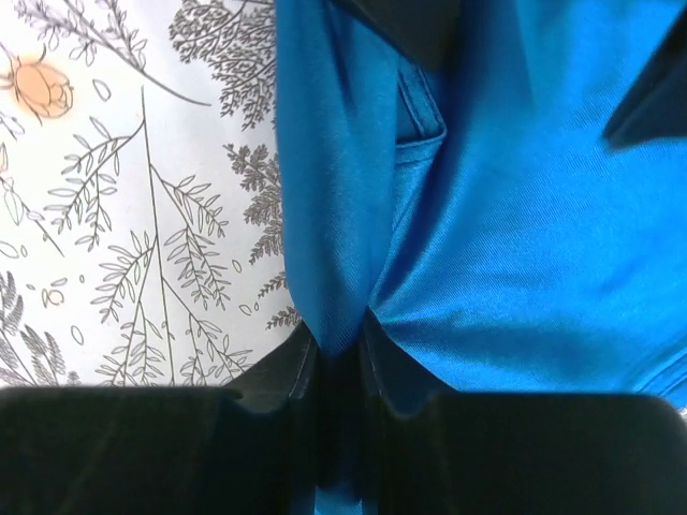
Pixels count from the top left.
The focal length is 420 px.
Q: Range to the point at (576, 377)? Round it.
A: That's 0.15 m.
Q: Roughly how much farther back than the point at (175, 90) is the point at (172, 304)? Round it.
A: Just about 0.02 m.
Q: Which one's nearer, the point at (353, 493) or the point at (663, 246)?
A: The point at (353, 493), by the look of it.
